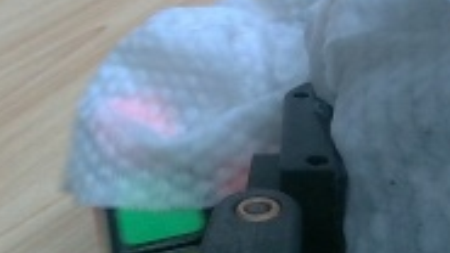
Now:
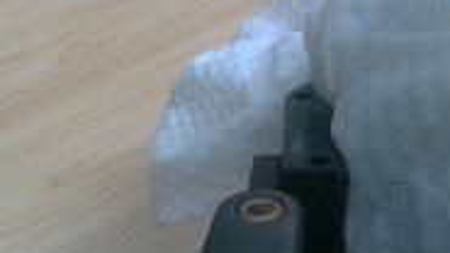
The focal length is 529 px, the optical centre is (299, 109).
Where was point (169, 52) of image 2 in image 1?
out of view
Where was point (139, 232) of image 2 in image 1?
out of view
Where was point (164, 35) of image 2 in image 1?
out of view
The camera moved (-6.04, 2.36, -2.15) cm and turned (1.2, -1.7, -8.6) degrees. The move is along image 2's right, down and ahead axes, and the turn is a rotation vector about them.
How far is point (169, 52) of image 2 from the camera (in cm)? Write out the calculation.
Match in image 1: out of view, so can't triangulate
Depth ≈ 24.4 cm
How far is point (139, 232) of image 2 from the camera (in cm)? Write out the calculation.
Match in image 1: out of view, so can't triangulate
Depth ≈ 18.8 cm
